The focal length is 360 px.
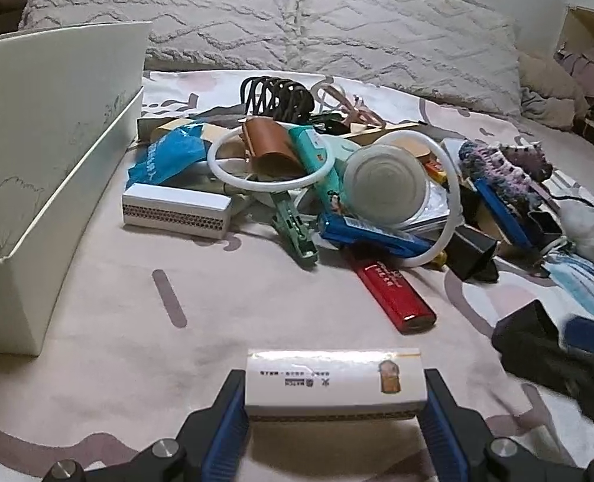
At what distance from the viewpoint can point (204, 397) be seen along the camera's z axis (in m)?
0.119

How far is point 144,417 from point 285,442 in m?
0.050

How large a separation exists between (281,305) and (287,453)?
7.3 cm

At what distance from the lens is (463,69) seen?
801 mm

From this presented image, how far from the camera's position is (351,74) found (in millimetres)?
747

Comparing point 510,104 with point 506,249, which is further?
point 510,104

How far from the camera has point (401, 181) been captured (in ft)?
0.690

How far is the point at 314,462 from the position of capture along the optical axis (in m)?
0.103

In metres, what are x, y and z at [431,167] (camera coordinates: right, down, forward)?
(0.109, -0.063, 0.280)

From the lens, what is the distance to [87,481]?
6.3cm

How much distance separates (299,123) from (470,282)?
22.2cm

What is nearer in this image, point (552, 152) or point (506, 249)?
point (506, 249)

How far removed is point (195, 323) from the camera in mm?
149

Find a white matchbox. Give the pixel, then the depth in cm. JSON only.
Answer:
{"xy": [335, 375], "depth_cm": 9.9}

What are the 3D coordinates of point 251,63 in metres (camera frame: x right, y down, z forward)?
(-0.098, -0.366, 0.680)

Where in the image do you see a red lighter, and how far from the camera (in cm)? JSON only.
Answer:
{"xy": [397, 292], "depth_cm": 17.8}

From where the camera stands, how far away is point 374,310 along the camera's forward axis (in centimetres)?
17.3

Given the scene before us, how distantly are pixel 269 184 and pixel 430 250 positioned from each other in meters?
0.097

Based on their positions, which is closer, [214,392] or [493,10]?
[214,392]
